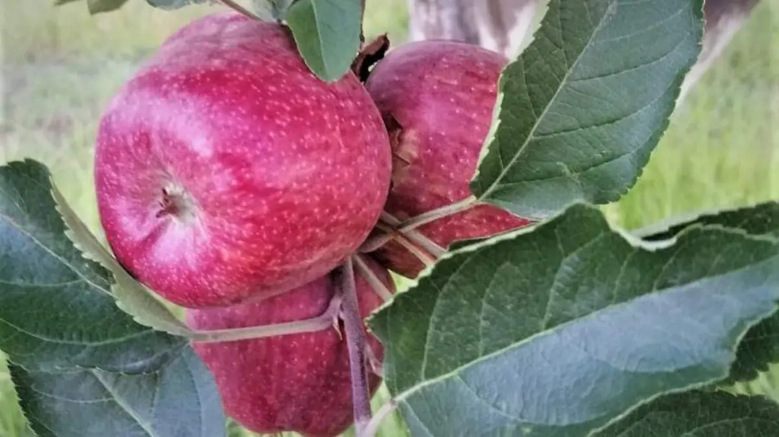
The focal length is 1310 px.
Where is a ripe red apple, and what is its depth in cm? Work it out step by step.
Pixel: (237, 165)
Edge pixels: (100, 205), (382, 125)
Size in pixels = √((382 - 100)² + (205 - 125)²) = 293 px
Real size ≈ 7.8 cm
Distance from the camera = focal length × real size / size in pixels = 1310 × 7.8 / 293 = 34.9 cm
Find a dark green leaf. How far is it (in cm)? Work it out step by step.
Pixel: (122, 401)
Edge pixels: (19, 401), (221, 401)
Size in pixels = 221 - 19 = 202 px
Real size ≈ 5.9 cm
Distance from the camera = focal length × real size / size in pixels = 1310 × 5.9 / 202 = 38.3 cm
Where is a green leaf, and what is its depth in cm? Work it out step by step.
Pixel: (121, 277)
Edge pixels: (43, 194), (180, 335)
Size in pixels = √((180 - 43)² + (335 - 194)²) = 197 px
Real size ≈ 5.2 cm
Distance from the camera = focal length × real size / size in pixels = 1310 × 5.2 / 197 = 34.6 cm
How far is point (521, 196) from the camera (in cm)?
36.4
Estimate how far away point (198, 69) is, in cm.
34.0
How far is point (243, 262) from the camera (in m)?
0.340
